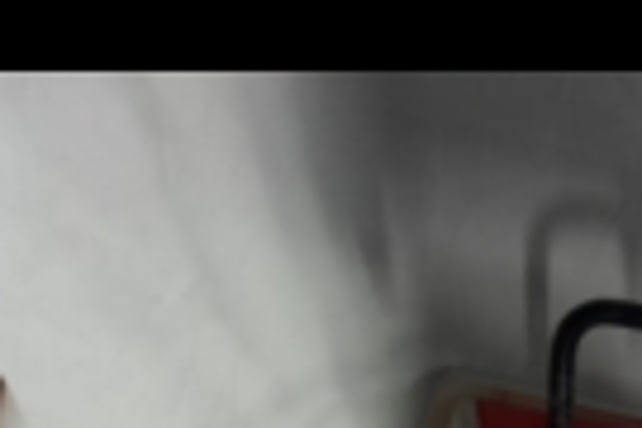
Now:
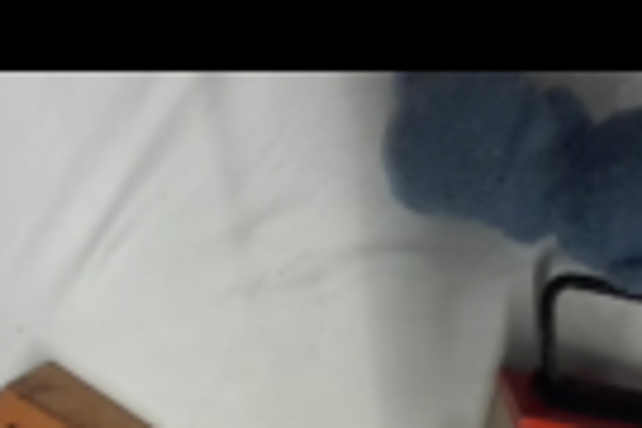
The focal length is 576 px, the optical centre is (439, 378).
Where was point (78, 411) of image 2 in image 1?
out of view
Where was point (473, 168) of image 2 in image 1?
out of view
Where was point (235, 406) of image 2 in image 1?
[71, 304]
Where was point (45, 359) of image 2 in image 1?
out of view
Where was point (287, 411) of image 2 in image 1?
[154, 297]
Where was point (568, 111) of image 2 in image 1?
out of view
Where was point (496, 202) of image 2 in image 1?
out of view
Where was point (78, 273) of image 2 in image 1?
out of view
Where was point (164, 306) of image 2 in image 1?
out of view
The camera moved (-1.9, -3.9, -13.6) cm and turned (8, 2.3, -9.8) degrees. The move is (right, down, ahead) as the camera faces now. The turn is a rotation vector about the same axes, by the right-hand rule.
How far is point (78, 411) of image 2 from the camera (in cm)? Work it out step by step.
Match in image 1: out of view, so can't triangulate
Estimated depth ~ 32.6 cm
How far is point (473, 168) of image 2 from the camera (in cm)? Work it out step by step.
Match in image 1: out of view, so can't triangulate
Estimated depth ~ 25.4 cm
